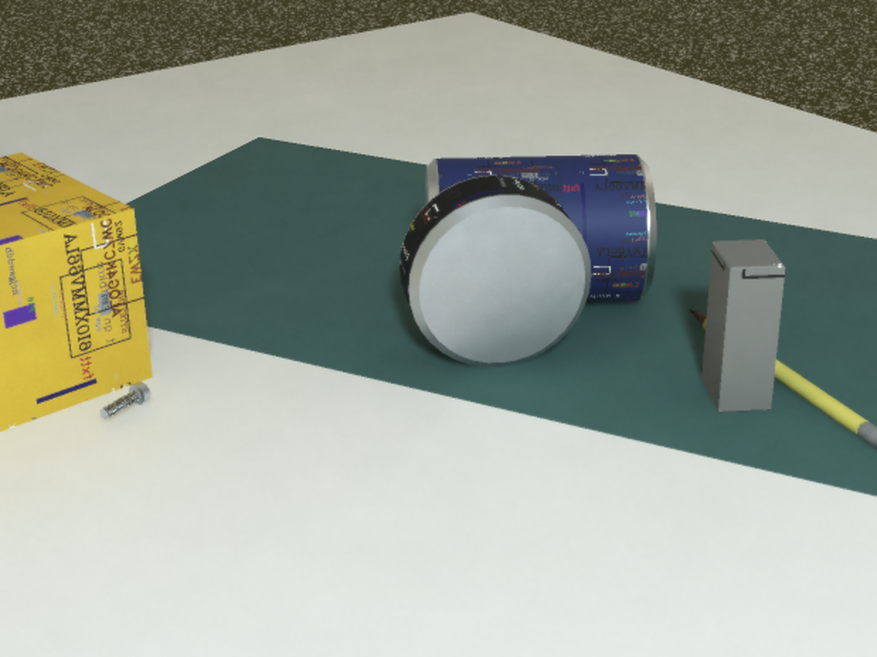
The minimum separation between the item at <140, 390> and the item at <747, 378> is 24.8 centimeters.
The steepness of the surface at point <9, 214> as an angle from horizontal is 0 degrees.
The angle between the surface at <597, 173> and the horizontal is 21 degrees.
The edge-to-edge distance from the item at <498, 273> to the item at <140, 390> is 12.1 centimeters.
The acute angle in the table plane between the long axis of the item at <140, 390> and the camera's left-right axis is 57 degrees.
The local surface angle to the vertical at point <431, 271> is 0 degrees.
